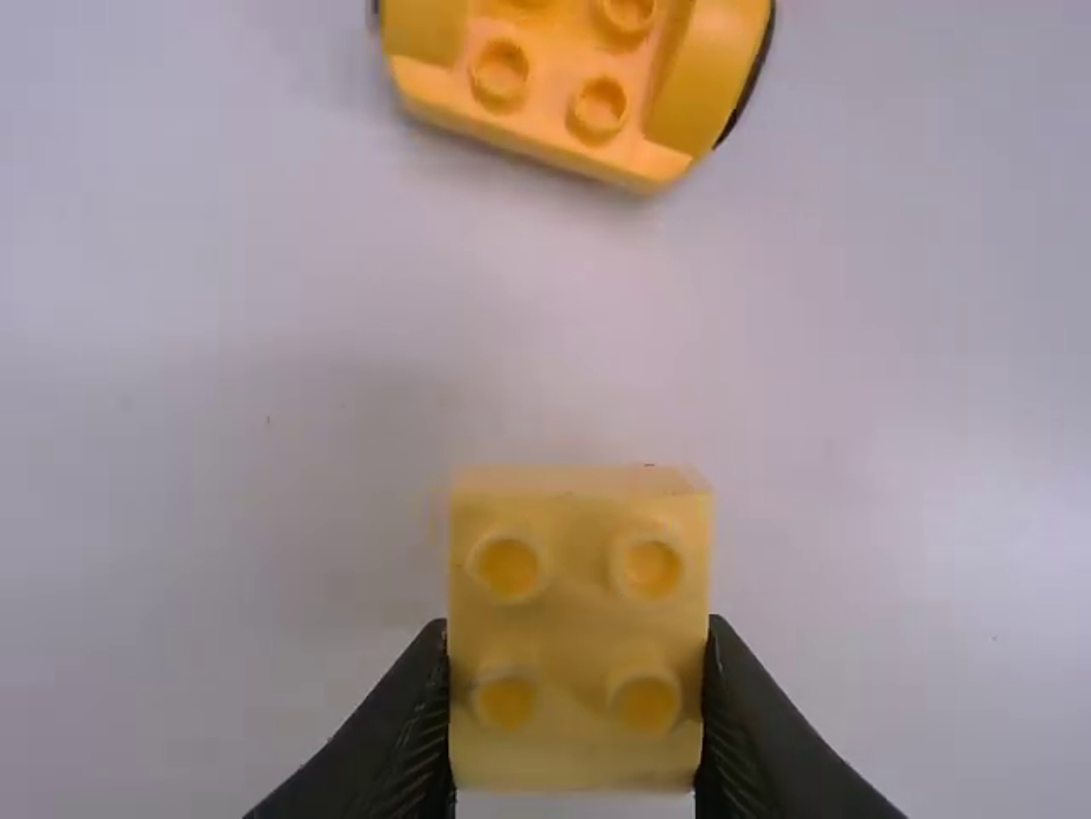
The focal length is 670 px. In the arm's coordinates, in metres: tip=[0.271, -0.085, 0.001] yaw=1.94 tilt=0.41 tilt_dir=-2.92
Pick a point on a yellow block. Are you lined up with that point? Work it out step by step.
Yellow block: at (578, 589)
Spot straight below the gripper: (563, 657)
Gap right in the image ≈ 0.000 m
Gap up in the image ≈ 0.015 m
Image right, in the arm's axes = (cos(yaw), sin(yaw)) = (cos(1.94), sin(1.94)) = (-0.361, 0.933)
Image up, in the arm's axes = (-sin(yaw), cos(yaw)) = (-0.933, -0.361)
Move = gap right · image right + gap up · image up = 0.000 · (-0.361, 0.933) + 0.015 · (-0.933, -0.361) = (-0.014, -0.005) m
New position = tip + move = (0.271, -0.085) + (-0.014, -0.005) = (0.257, -0.090) m
Length of the move = √((-0.014)² + (-0.005)²) = 0.015 m
Lined up (within 0.02 m)? 0.015 < 0.02, so yes
